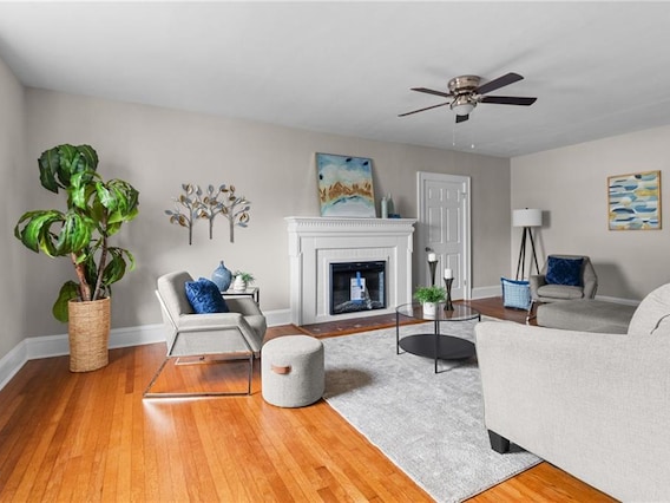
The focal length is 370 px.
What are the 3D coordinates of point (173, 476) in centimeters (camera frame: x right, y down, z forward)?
(-77, 108, 176)

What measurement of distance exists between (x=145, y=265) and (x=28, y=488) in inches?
99.8

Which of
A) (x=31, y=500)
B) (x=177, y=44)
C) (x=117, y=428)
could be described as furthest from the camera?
(x=177, y=44)

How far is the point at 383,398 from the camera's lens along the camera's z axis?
256cm

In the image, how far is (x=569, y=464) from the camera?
1.57m

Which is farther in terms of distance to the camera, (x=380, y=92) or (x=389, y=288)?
(x=389, y=288)

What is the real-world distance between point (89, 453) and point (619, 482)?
2.45 m

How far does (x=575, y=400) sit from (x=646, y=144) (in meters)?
5.27

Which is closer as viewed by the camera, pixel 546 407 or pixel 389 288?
pixel 546 407

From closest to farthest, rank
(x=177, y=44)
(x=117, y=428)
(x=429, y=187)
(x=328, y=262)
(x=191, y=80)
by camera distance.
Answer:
1. (x=117, y=428)
2. (x=177, y=44)
3. (x=191, y=80)
4. (x=328, y=262)
5. (x=429, y=187)

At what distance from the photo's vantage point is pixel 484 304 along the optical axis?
234 inches

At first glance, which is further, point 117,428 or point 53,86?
point 53,86

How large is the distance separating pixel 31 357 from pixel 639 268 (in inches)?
290

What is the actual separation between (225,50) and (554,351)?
2.90m

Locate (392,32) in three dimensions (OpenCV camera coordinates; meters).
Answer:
(0.40, -1.54, 2.60)

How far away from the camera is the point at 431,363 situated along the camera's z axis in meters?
3.21

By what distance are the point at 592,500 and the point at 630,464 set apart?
0.38 m

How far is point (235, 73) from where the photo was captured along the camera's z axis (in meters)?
3.21

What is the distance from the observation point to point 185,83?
11.1ft

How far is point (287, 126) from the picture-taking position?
186 inches

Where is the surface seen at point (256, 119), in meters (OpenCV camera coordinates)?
(-0.96, -1.60, 4.48)

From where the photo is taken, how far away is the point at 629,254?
532 centimetres

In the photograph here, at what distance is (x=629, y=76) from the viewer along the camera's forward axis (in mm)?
3352
